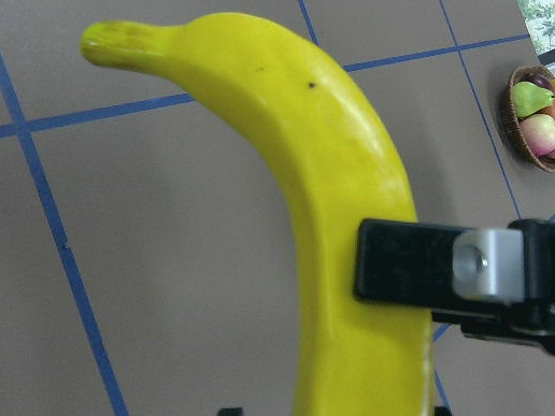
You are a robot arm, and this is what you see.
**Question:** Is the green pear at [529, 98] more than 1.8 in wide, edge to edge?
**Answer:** Yes

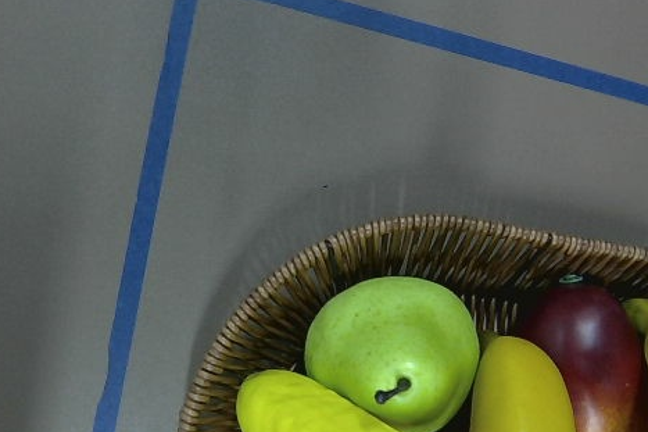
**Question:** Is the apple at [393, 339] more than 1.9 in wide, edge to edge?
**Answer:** Yes

